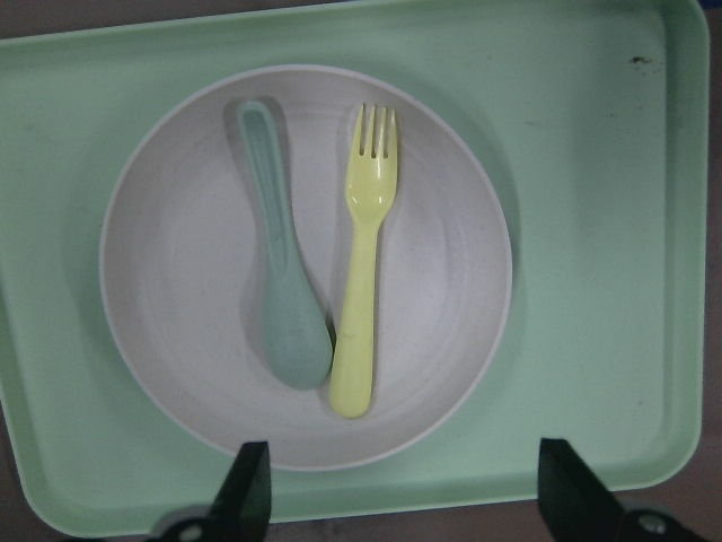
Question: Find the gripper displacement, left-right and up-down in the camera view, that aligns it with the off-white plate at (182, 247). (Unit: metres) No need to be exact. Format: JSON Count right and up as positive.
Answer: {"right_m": -0.11, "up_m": 0.06}

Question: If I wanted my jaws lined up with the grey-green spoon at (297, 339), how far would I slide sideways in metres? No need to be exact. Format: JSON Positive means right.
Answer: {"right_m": -0.05}

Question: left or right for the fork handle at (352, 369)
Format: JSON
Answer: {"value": "left"}

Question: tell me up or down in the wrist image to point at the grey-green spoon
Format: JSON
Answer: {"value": "up"}

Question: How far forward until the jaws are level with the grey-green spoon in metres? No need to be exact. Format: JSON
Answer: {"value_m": 0.11}

